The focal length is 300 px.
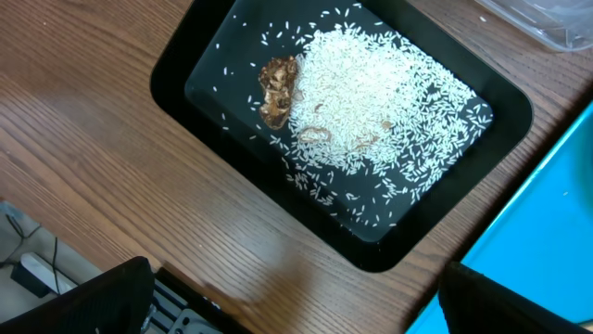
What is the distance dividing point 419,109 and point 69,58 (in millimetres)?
361

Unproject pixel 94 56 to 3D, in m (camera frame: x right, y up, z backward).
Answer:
(-0.213, 0.117, -0.312)

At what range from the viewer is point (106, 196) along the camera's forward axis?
341 mm

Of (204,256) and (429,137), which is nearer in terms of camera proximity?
(429,137)

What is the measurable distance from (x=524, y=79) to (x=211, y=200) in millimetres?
308

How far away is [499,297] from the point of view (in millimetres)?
70

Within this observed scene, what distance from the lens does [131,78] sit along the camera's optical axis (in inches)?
12.17

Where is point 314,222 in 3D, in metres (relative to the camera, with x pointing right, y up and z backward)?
(0.015, -0.049, -0.274)

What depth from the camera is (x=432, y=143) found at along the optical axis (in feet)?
0.870

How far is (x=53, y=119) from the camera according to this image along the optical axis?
0.335 meters

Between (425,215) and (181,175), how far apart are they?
9.63 inches

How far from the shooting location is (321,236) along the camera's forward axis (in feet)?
0.850

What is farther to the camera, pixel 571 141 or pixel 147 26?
pixel 147 26

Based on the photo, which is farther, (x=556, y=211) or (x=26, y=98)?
(x=26, y=98)

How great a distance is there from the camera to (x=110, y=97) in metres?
0.317

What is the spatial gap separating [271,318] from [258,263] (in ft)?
0.218

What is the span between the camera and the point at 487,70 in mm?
217

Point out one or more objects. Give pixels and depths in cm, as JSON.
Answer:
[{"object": "black tray", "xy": [171, 79], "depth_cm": 27.9}, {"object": "brown scrap", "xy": [277, 88], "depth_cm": 25.7}]
